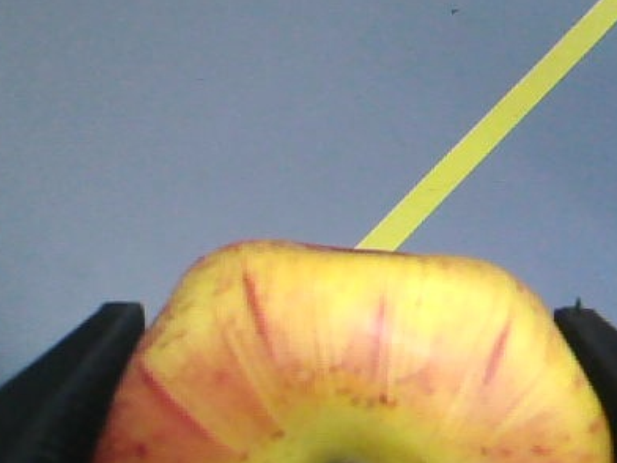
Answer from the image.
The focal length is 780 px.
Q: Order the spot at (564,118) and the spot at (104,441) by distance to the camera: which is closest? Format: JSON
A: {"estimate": "spot at (104,441)"}
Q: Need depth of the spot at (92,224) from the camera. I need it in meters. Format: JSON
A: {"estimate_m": 1.37}
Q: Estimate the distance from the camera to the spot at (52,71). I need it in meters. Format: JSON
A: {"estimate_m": 1.59}
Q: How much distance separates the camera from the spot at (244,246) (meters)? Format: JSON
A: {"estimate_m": 0.11}
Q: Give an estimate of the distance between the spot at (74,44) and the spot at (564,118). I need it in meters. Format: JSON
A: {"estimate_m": 0.99}
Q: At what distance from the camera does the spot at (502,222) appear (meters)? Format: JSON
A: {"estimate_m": 1.20}
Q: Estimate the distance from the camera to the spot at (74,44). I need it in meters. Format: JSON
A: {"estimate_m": 1.62}
